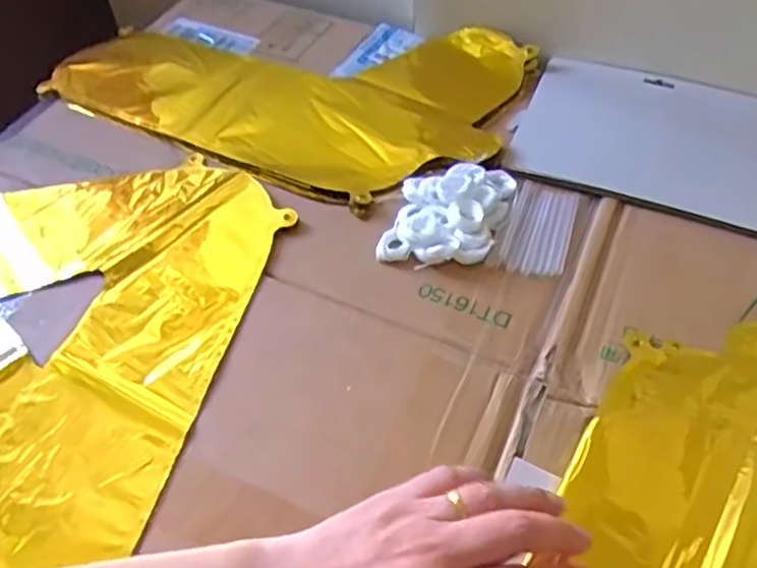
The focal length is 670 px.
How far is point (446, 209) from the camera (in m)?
0.47
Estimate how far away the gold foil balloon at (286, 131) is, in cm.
60.3
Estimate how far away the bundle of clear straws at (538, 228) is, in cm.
48.1
